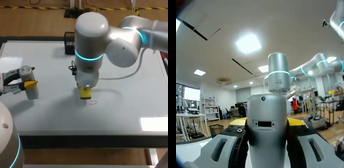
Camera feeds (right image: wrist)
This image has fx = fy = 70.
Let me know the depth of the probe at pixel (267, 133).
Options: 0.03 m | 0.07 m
0.07 m
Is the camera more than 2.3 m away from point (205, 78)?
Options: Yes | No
Yes
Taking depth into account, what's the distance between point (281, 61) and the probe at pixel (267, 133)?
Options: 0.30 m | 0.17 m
0.30 m
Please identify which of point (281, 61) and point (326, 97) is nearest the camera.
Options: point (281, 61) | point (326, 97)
point (281, 61)
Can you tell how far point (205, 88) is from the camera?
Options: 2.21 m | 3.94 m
3.94 m
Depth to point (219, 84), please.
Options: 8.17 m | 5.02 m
5.02 m
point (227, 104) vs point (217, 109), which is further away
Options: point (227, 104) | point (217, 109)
point (227, 104)
